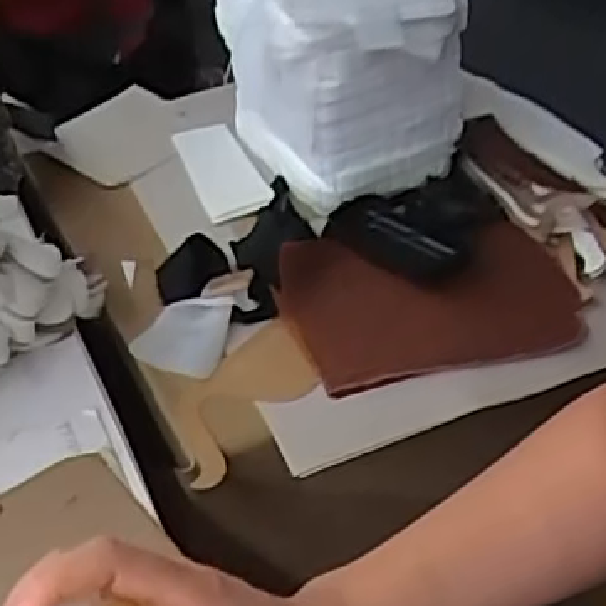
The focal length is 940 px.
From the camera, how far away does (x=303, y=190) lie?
2.571 feet

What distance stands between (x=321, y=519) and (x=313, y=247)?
20.2 cm

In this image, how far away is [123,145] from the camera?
3.308ft

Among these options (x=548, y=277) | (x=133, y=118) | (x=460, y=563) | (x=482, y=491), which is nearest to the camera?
(x=460, y=563)

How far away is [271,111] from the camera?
0.750m

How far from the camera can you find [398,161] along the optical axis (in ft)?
2.581

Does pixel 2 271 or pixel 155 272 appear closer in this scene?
pixel 2 271

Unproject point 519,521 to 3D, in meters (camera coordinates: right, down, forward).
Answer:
(0.103, 0.104, 0.445)

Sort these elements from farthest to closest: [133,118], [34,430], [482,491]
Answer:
1. [133,118]
2. [34,430]
3. [482,491]

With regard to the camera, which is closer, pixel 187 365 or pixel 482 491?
pixel 482 491

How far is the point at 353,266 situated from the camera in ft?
2.315

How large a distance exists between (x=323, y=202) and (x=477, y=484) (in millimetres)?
354

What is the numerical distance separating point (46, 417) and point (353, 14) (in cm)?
34.6

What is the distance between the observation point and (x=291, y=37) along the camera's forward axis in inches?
27.41

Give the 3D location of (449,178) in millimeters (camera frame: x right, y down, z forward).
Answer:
(124, -105, 813)

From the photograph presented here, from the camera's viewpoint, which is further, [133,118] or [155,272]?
[133,118]

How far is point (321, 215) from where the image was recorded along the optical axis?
79.6 cm

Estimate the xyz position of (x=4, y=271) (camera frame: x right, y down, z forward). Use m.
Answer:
(-0.188, -0.020, 0.596)

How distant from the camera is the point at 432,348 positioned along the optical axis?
657 mm

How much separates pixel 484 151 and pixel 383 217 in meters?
0.098

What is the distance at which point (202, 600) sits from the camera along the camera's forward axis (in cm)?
36.4

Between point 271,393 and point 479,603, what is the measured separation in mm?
251

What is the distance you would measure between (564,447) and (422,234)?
0.300m
